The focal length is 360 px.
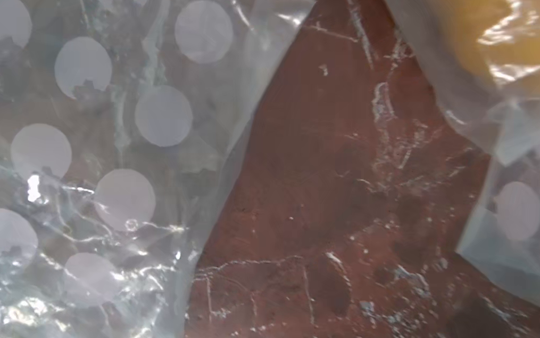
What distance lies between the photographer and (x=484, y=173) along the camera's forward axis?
0.645 ft

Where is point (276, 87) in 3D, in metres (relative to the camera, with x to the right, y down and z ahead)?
(0.001, -0.034, 0.164)

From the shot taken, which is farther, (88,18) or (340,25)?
(340,25)

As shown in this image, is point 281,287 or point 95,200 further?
point 281,287

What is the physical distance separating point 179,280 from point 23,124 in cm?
9.2

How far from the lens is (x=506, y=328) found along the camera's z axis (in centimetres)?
20.5

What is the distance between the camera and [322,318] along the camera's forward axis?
6.96 inches

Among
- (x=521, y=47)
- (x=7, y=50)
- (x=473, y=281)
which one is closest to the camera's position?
(x=7, y=50)

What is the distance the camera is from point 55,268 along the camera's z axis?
0.138m

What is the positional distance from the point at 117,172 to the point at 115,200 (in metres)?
0.011

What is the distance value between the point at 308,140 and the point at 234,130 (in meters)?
0.034

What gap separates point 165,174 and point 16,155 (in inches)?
2.53

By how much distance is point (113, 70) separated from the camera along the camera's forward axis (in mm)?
141

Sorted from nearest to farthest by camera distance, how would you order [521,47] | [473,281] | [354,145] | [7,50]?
[7,50] < [521,47] < [354,145] < [473,281]

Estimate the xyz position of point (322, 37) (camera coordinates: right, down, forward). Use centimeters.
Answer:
(2.1, -5.5, 16.9)

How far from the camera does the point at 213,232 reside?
0.159 m

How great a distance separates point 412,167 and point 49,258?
168 millimetres

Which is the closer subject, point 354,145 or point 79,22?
point 79,22

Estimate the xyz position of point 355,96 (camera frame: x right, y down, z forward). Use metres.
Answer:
(0.036, -0.031, 0.175)

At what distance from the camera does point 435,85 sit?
0.185m

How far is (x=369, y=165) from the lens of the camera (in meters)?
0.179

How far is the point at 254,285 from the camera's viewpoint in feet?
0.545

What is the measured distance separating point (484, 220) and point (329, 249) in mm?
74
